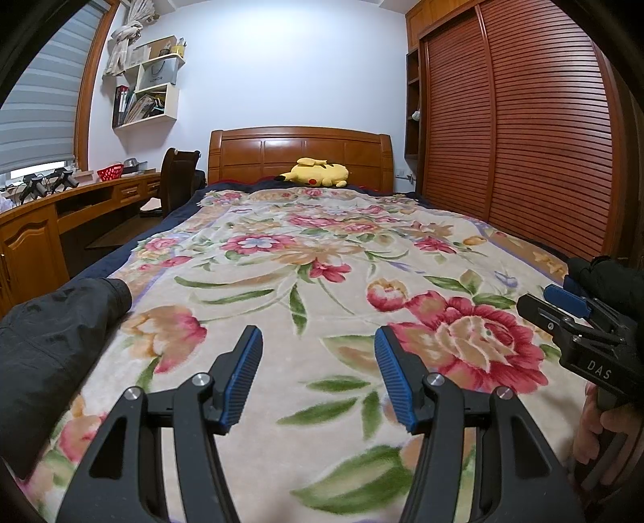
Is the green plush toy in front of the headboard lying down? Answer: It's lying down, but it's yellow, not green.
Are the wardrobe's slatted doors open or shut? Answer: Shut
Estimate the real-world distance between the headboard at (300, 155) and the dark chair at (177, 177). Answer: About 3.1 feet, straight-line.
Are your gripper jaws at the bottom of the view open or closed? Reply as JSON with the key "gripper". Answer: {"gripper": "open"}
